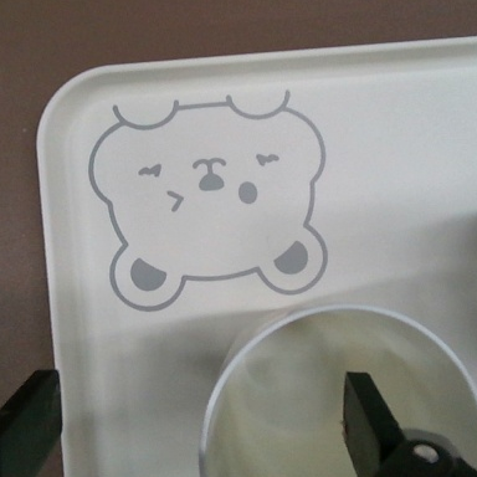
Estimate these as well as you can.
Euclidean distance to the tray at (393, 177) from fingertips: 127 millimeters
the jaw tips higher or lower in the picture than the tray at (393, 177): lower
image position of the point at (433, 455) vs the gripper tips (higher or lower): lower
